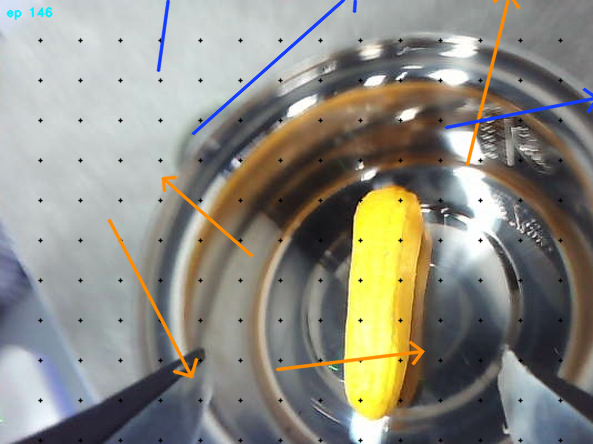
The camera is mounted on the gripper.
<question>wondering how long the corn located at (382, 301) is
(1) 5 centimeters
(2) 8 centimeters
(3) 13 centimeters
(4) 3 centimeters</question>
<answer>(3)</answer>
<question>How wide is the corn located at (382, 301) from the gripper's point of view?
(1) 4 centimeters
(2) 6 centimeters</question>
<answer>(1)</answer>
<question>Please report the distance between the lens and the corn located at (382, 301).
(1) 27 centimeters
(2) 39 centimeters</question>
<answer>(1)</answer>
